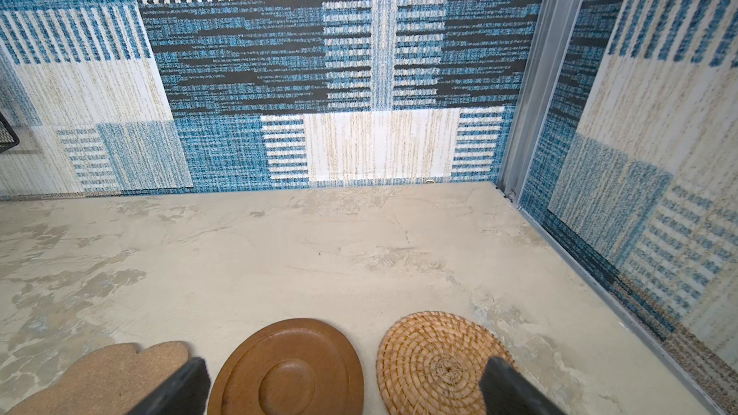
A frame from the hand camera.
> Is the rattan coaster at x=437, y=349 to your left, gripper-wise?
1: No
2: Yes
1
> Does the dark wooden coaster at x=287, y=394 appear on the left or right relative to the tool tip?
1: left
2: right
1
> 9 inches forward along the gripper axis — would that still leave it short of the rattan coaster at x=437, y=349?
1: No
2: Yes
1
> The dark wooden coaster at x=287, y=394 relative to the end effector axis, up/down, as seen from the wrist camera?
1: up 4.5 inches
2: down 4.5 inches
2
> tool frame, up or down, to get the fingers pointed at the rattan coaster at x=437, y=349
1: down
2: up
1
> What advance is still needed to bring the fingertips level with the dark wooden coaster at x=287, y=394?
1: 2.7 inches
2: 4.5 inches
1
